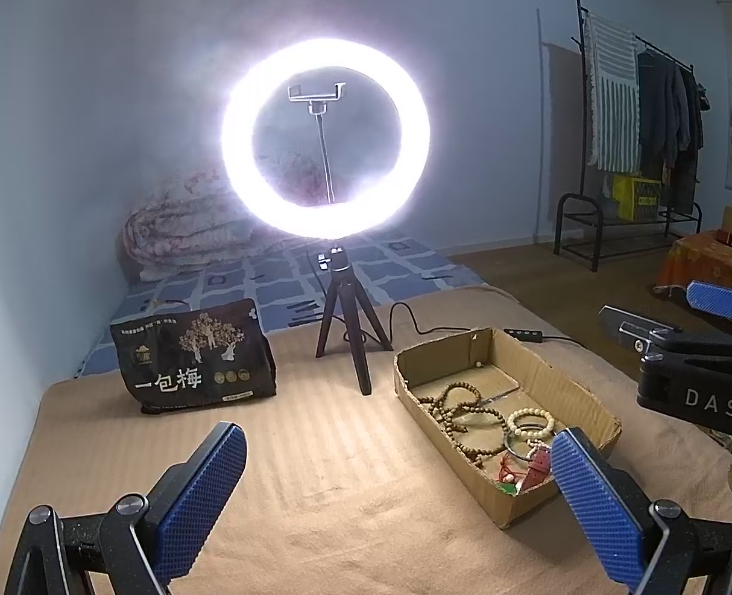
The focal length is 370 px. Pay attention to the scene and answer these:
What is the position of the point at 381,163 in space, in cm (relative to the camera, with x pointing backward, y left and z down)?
(-45.7, -1.8, -17.3)

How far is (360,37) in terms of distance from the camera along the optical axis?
1.46 m

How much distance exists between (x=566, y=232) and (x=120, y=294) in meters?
2.46

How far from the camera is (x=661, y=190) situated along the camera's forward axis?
179.7cm

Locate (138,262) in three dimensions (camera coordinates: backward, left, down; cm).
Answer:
(-106.9, 75.7, -12.8)

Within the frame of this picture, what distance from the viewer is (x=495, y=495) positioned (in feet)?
0.92

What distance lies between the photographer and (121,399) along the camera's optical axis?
0.52 metres

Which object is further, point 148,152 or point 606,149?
point 606,149

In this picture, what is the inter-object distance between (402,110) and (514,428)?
41.2 centimetres

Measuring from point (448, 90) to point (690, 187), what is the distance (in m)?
1.76

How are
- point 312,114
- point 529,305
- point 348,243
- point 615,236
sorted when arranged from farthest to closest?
point 615,236 → point 529,305 → point 348,243 → point 312,114

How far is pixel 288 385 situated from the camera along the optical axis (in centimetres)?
54.5

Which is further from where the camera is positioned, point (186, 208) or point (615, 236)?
point (615, 236)

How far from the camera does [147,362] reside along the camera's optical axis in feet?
1.55

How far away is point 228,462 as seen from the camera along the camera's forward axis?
94mm

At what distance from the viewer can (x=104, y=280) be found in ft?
2.97

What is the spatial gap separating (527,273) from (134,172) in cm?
189.1

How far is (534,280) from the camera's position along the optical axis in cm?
167.1

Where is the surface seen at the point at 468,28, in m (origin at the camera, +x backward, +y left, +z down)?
(-1.568, -0.514, -1.467)

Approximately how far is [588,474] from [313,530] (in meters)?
0.32

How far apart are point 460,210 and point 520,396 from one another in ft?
5.51

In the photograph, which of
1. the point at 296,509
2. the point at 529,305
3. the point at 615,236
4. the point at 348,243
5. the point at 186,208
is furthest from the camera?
the point at 615,236

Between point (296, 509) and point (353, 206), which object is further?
point (353, 206)
